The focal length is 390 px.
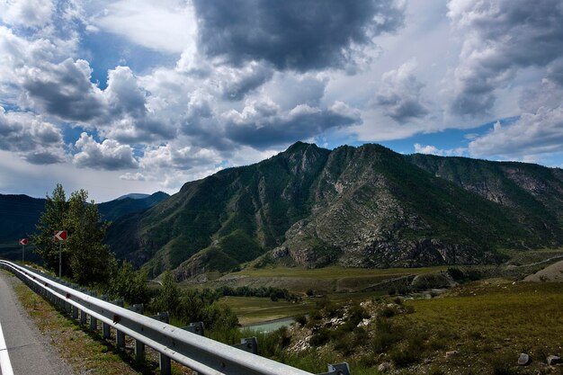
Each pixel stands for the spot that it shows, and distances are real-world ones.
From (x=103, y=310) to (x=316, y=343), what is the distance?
1040 inches

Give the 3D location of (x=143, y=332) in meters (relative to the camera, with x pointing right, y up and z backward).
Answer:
(-2.66, -2.79, -7.58)

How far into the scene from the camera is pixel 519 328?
23312 millimetres

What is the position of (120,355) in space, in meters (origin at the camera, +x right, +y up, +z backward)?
(-3.42, -3.56, -8.34)

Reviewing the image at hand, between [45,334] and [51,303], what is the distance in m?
7.51

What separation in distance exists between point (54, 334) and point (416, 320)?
2560 cm

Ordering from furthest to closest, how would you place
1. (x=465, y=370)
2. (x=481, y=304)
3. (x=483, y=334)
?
(x=481, y=304)
(x=483, y=334)
(x=465, y=370)

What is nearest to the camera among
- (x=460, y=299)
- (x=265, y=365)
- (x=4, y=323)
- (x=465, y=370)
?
(x=265, y=365)

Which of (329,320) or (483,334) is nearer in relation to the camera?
(483,334)

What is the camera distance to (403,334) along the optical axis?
2538 cm

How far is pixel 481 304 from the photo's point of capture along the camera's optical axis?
1372 inches

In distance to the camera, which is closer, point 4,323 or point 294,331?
point 4,323

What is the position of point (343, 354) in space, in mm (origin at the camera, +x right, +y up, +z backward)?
(4287, -11640, -27422)

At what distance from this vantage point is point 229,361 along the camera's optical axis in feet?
16.3

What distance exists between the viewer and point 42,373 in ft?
23.5

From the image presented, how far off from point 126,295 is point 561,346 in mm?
26636

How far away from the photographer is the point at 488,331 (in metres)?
23.4

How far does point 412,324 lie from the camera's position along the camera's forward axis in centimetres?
2864

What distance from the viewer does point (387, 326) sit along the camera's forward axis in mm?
27969

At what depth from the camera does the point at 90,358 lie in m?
8.19

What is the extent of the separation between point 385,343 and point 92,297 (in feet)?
65.5

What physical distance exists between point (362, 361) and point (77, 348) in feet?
57.9
